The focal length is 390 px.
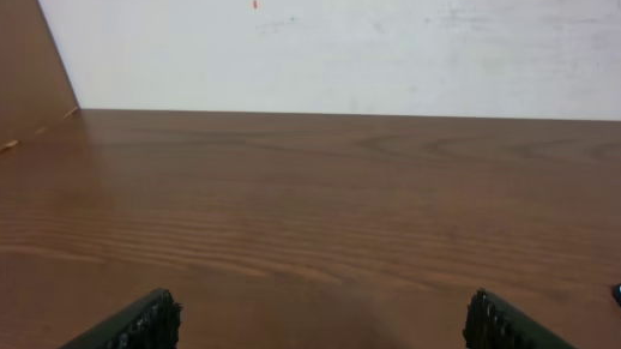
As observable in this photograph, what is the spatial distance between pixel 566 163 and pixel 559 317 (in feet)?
0.813

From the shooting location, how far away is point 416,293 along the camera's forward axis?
30.6 centimetres

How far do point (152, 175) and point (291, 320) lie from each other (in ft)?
0.941

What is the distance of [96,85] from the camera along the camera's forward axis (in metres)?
0.661

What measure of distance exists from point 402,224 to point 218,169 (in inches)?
9.39

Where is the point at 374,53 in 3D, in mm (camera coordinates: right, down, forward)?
(92, -173, 553)

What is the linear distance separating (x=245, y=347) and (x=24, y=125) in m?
0.537

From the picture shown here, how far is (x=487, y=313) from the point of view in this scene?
85mm

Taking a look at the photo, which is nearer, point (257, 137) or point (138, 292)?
point (138, 292)

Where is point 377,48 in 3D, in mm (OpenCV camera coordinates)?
(95, -179, 550)

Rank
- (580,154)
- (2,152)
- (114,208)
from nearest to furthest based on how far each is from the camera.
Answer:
(114,208) < (580,154) < (2,152)

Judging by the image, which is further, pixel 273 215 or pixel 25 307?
pixel 273 215

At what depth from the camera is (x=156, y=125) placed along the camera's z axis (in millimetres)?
618

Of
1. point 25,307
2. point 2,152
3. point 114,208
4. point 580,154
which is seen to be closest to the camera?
point 25,307

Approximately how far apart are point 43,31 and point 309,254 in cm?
57.3

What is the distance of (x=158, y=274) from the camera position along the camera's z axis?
0.342 meters

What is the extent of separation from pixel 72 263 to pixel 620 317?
0.452m

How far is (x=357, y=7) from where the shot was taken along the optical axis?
52.5 cm

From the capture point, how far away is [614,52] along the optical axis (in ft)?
1.657

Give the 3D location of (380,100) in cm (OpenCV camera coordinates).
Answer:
(10.7, -11.3, 58.9)

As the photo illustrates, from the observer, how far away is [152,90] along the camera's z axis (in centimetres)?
64.8

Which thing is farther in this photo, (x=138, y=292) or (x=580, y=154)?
(x=580, y=154)

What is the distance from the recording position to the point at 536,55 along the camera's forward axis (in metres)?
0.518
